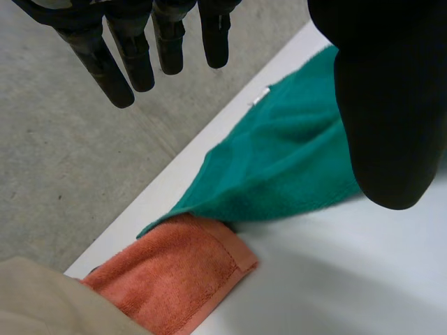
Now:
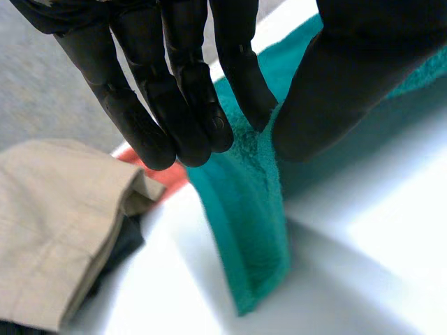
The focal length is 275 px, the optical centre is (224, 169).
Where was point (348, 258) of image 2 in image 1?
out of view
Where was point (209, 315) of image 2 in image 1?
out of view
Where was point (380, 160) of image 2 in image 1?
out of view
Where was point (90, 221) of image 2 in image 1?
out of view
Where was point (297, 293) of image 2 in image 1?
out of view
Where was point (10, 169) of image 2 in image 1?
out of view
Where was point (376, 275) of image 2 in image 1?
out of view
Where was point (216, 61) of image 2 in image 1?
[207, 125]
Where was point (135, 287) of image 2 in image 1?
out of view
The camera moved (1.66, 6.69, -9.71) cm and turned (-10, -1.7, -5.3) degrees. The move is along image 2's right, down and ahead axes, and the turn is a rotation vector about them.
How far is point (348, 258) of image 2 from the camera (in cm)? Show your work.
In image 1: out of view, so can't triangulate
Depth: about 16.0 cm
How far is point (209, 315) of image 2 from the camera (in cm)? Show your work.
In image 1: out of view, so can't triangulate
Depth: about 18.9 cm
